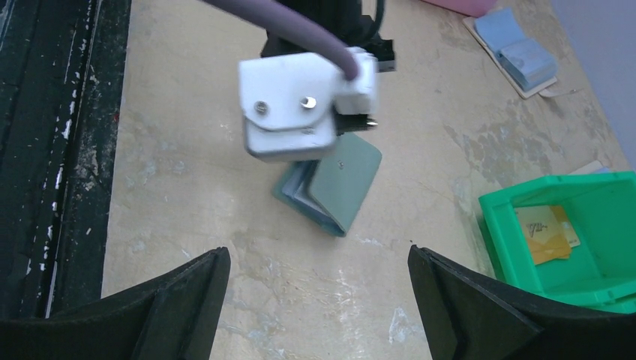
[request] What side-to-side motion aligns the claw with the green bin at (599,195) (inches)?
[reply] About 13.3 inches to the right, I think.
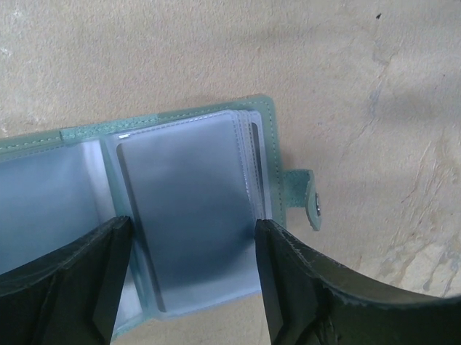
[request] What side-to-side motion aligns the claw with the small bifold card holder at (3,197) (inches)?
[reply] About 3.2 inches to the left, I think.
